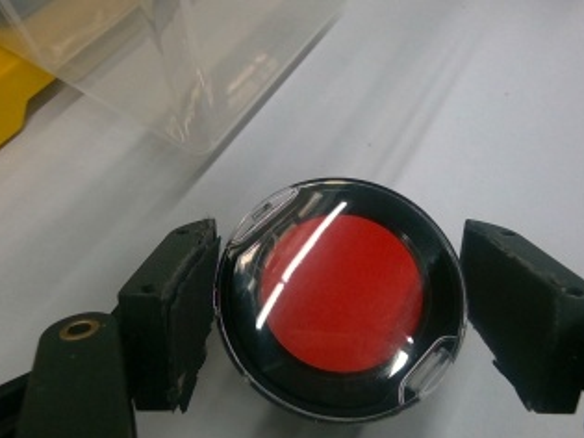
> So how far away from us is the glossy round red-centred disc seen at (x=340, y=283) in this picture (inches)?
3.4 in
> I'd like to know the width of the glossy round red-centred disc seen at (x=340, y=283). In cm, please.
3.5 cm
